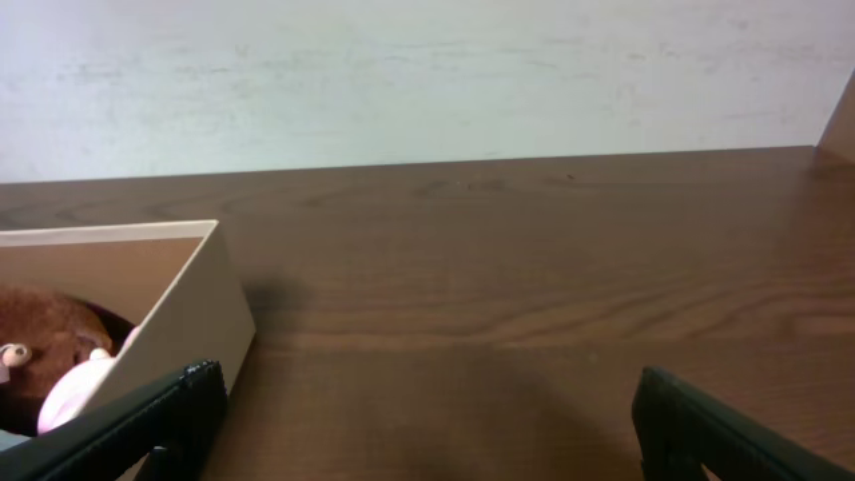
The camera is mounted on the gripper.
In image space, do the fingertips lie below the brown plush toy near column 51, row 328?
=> yes
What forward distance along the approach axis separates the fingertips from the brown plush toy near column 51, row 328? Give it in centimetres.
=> 14.0 cm
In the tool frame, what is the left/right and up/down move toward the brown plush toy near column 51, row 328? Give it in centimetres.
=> left by 22.6 cm, down by 8.6 cm
